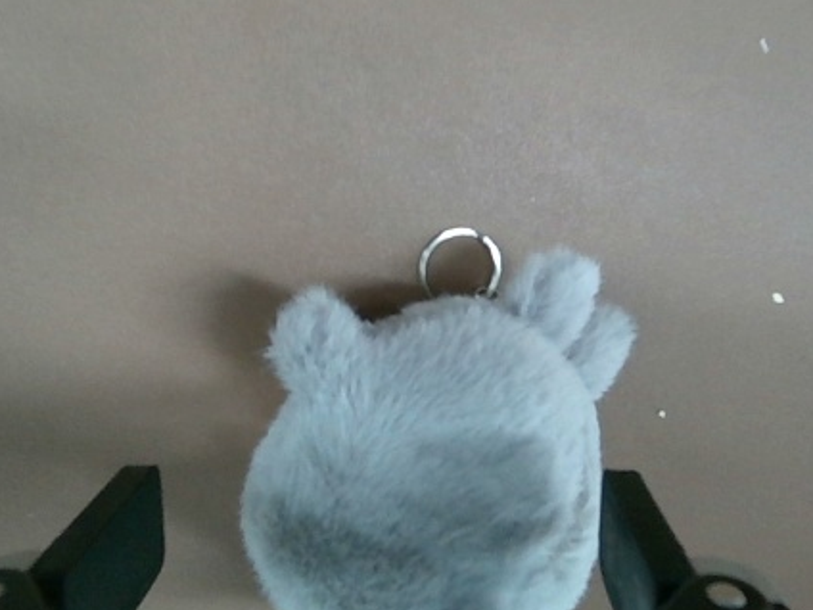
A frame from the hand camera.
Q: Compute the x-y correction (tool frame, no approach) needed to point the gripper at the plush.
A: Go 1.0 centimeters to the right and 1.1 centimeters up.
